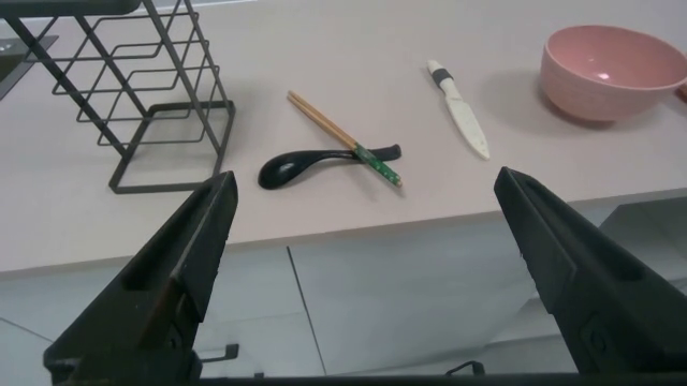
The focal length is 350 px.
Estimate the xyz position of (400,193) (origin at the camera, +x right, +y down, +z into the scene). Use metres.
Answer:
(0.061, -0.003, 0.374)

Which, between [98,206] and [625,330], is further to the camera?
[98,206]

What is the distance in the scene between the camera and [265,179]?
372 mm

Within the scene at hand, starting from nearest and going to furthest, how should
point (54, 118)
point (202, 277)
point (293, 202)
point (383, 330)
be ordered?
point (202, 277) < point (293, 202) < point (54, 118) < point (383, 330)

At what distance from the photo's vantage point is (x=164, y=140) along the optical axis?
43.8 cm

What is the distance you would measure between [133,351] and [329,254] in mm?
343

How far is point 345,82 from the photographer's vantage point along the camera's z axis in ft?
1.717

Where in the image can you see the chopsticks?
[338, 134]

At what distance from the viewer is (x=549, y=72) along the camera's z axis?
1.380ft

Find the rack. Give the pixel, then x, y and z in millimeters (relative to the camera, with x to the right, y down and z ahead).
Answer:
[140, 80], at (-313, -177, 534)

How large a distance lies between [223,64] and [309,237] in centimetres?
37.6

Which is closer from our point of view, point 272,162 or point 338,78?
point 272,162

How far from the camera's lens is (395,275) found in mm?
470

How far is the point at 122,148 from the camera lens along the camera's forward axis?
40.8 cm

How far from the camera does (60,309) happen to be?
430 millimetres

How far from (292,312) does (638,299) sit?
1.661 feet

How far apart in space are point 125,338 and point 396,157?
1.188 feet

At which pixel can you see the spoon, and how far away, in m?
(283, 168), 0.370 m

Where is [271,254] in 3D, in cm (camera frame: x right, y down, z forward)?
(-8.0, 6.5, 38.7)

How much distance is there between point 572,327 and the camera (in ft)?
0.276

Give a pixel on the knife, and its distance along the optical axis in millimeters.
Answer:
(464, 116), 445 millimeters
